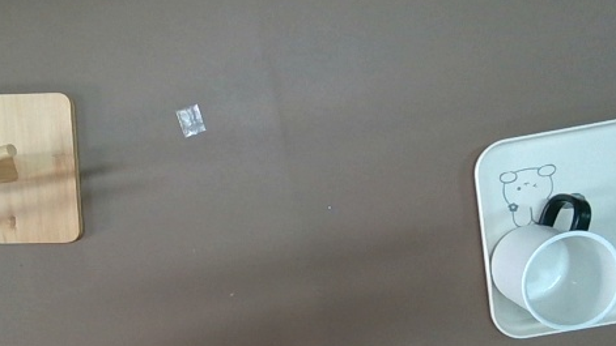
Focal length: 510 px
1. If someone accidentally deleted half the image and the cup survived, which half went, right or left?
left
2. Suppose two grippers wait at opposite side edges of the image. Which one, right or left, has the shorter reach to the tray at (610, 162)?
right
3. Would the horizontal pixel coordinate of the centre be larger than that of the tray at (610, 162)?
no
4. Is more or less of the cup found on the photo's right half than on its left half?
more
